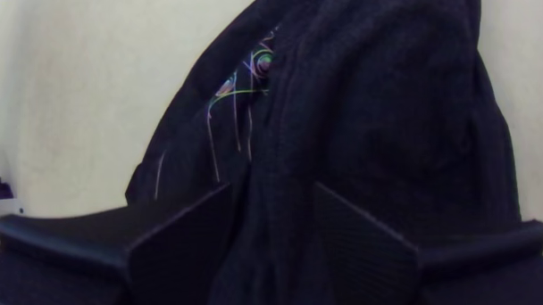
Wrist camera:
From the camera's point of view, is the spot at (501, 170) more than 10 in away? No.
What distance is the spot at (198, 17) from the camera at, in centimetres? 23.6 cm.
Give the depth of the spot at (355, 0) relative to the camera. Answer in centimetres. 15.7 cm.
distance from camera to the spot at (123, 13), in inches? 10.1 in.
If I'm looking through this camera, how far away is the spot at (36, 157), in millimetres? 297 mm.
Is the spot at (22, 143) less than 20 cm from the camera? No.
